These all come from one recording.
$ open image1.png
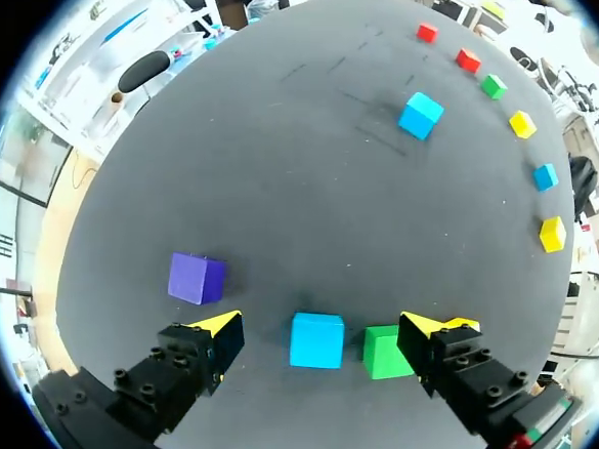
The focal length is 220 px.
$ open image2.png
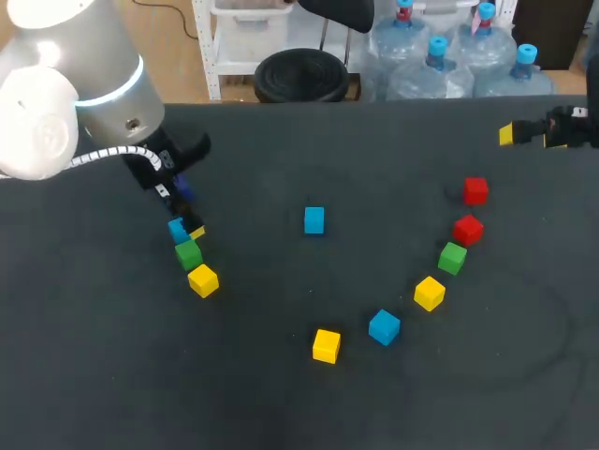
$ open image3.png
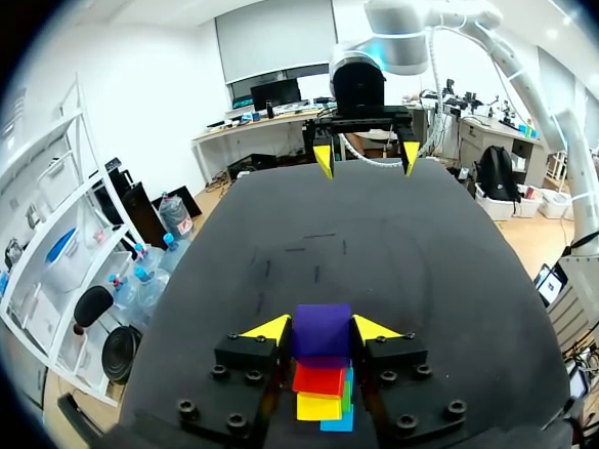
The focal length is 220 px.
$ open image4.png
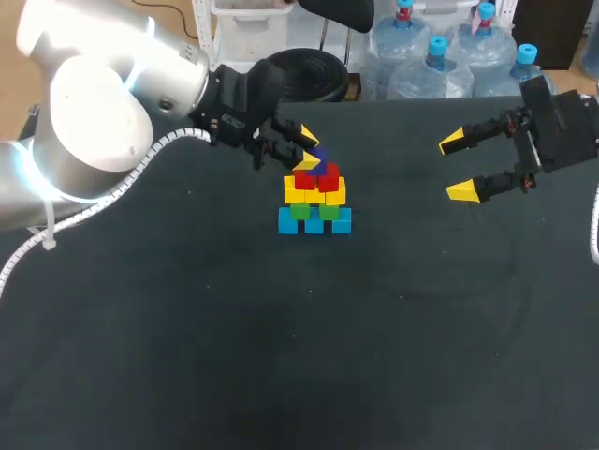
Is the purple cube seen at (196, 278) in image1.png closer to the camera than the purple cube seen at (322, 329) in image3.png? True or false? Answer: False
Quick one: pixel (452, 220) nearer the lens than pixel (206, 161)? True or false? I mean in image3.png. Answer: True
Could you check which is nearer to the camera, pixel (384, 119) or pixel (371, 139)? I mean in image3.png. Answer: Pixel (384, 119)
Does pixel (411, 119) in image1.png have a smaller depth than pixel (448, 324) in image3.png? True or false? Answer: True
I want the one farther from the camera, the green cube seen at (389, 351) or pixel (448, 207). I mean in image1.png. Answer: Pixel (448, 207)
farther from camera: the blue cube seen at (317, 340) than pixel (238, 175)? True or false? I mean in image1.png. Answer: False
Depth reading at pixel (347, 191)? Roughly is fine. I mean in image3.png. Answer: About 52 centimeters
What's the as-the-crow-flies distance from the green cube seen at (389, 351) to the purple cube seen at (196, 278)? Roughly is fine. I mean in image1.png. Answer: About 13 centimeters
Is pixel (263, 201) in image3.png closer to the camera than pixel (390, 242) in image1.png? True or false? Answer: False
